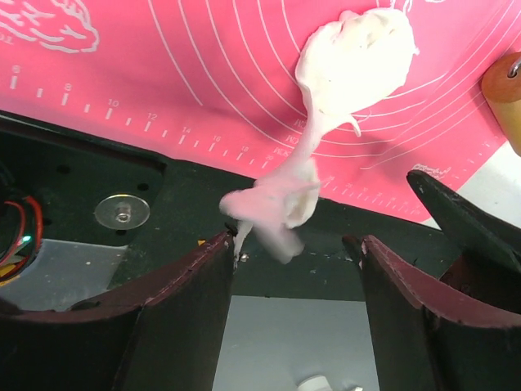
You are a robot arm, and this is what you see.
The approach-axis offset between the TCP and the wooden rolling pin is 11.9 cm.
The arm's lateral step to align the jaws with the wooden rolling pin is 14.1 cm right.
